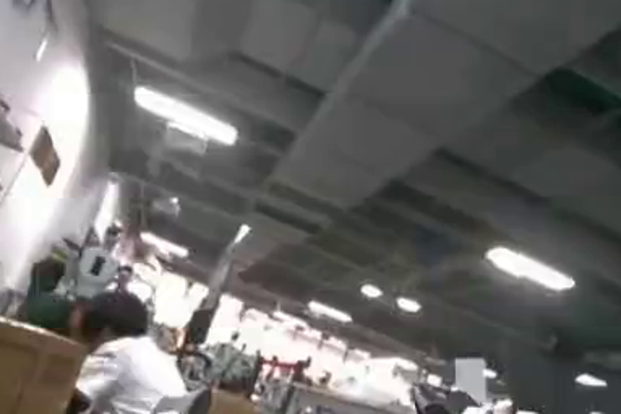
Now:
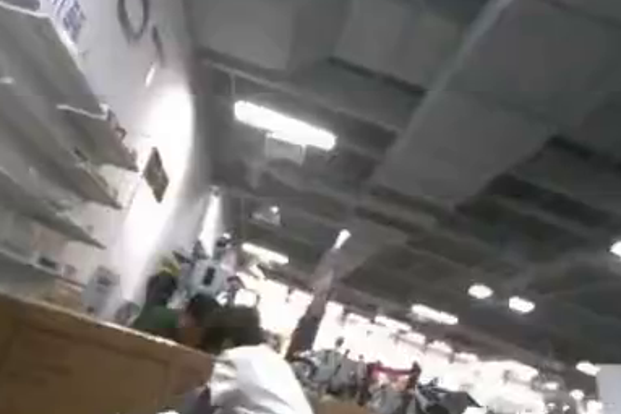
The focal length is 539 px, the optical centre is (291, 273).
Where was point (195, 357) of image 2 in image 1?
[65, 346]
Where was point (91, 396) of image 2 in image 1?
out of view
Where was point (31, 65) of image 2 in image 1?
out of view
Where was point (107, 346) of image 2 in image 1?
out of view
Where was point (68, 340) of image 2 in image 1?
out of view
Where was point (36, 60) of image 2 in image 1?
out of view
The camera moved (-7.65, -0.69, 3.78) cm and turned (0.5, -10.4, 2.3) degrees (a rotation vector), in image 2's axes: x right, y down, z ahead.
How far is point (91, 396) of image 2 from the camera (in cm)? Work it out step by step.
In image 1: out of view, so can't triangulate
Depth ≈ 141.2 cm
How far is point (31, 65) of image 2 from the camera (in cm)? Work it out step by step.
In image 1: out of view, so can't triangulate
Depth ≈ 278.9 cm
